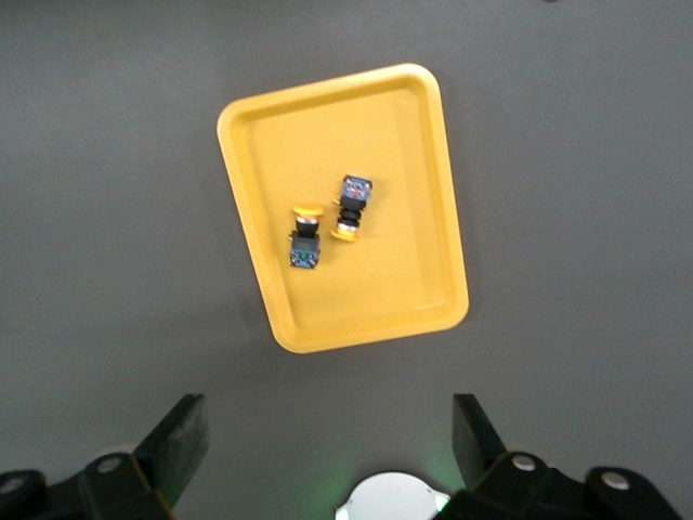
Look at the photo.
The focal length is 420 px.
Query: Need depth of the yellow tray at column 371, row 125 from the camera. (in inches)
Result: Approx. 20.3 inches
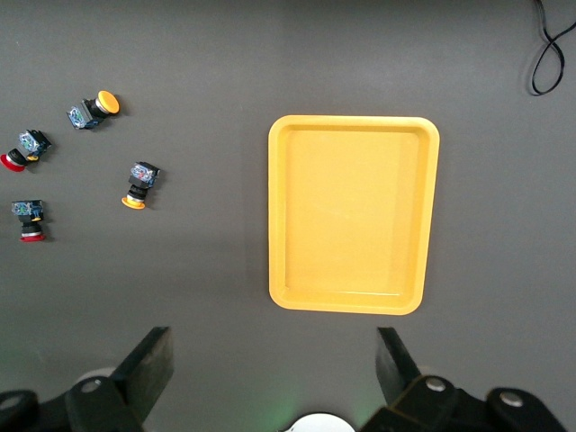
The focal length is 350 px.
Query: Need depth of the yellow tray at column 353, row 179 from the camera. (in inches)
Result: Approx. 23.0 inches
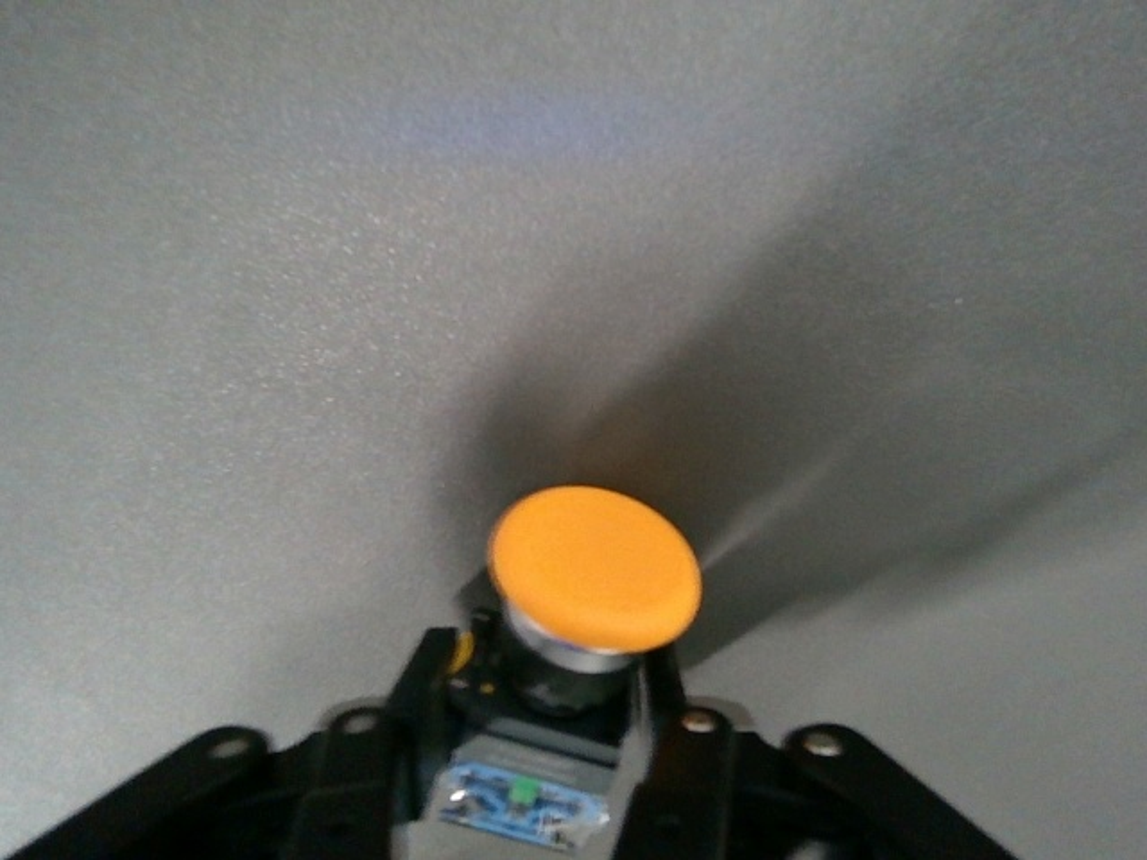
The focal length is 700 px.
Query: Need depth of the orange-yellow button at column 586, row 559 from the camera. (in inches)
Result: Approx. 4.9 inches
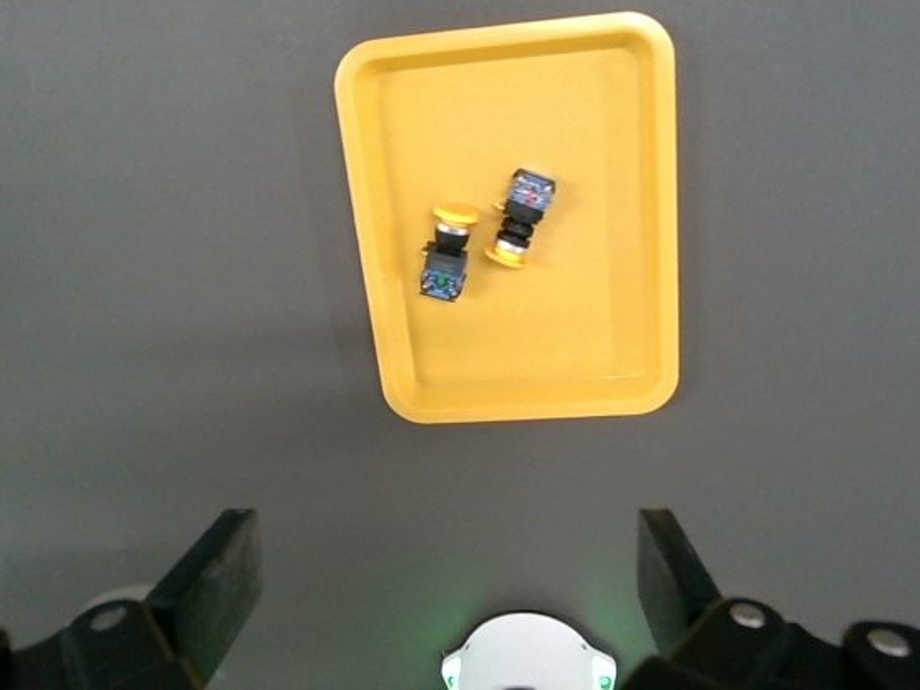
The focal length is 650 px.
Query: Need depth of the yellow tray at column 565, row 101 from the camera. (in inches)
Result: Approx. 20.8 inches
